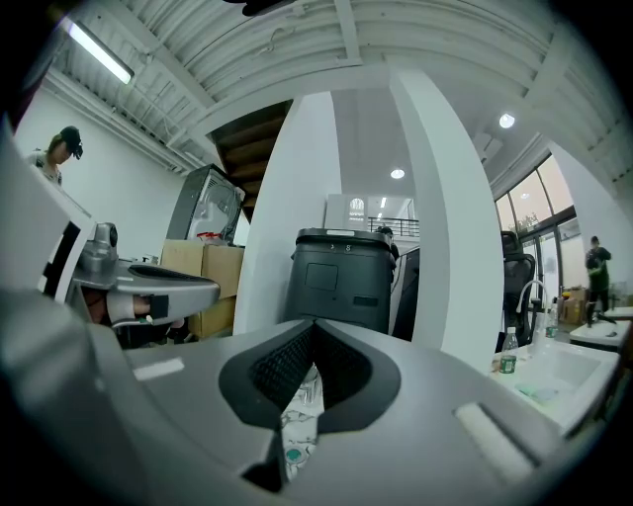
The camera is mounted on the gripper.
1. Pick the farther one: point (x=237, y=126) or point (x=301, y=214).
Point (x=237, y=126)
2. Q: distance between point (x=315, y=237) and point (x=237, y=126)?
~196 centimeters
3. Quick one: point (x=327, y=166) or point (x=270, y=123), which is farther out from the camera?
Point (x=327, y=166)
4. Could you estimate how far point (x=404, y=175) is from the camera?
~502 centimeters
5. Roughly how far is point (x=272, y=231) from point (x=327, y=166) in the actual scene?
~160 centimeters
